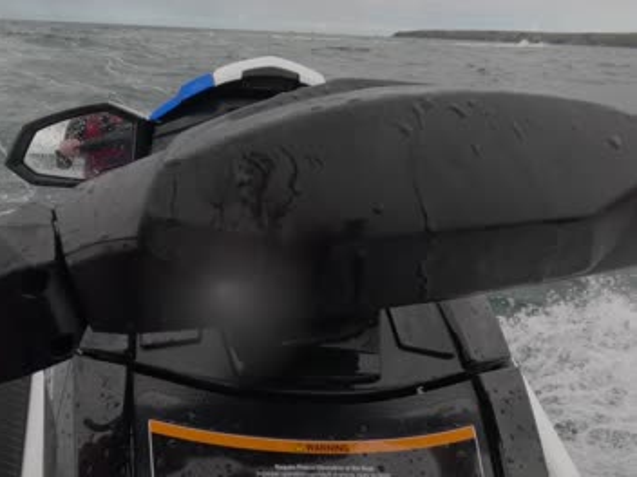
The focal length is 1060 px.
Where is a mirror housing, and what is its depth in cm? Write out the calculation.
Position in the image: (75, 150)
Opposite edges: (6, 163), (152, 127)
Apparent size = √((152 − 6)² + (163 − 127)²) = 150 px
Physical size ≈ 19.0 cm
Depth = focal length × physical size / apparent size = 1060 × 19.0 / 150 = 134.3 cm
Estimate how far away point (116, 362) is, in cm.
100.7
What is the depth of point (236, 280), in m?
0.77
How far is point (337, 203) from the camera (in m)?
0.77
